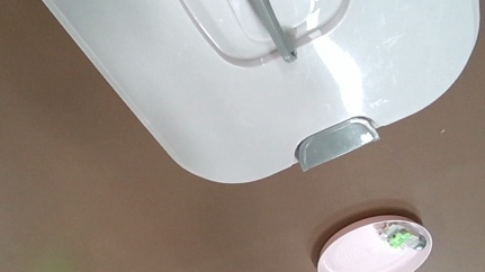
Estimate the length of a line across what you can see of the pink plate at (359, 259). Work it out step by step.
True size ~ 17.8 cm
Edge pixels: (319, 271), (429, 234)
Size in the image = sqrt((429 - 319)**2 + (271 - 234)**2) = 116 px
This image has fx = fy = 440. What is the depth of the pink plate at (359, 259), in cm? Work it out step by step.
Depth = focal length * true size / size in the image = 440 * 17.8 / 116 = 67.5 cm
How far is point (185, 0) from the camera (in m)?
0.255
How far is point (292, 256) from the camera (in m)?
0.698
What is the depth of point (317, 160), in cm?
34.1
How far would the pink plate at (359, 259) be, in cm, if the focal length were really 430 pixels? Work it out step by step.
Depth = focal length * true size / size in the image = 430 * 17.8 / 116 = 66.0 cm
